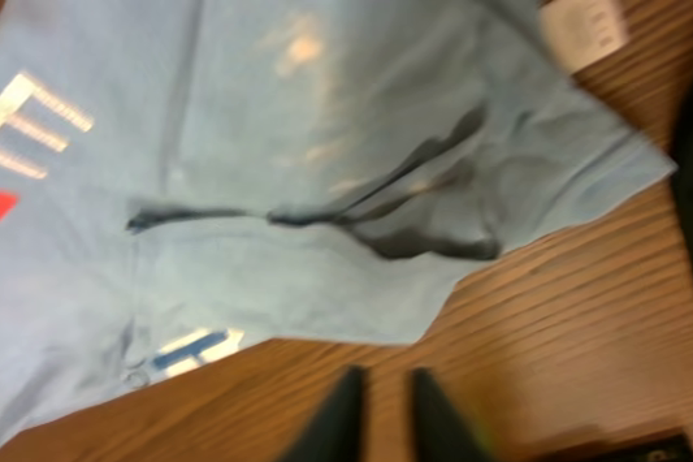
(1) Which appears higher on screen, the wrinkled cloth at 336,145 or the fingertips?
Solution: The wrinkled cloth at 336,145.
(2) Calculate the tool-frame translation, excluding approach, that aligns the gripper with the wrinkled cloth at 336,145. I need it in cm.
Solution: 1.9 cm to the left, then 3.5 cm up.
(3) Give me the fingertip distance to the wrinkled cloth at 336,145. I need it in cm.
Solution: 9.4 cm.
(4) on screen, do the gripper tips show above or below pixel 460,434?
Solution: Above.
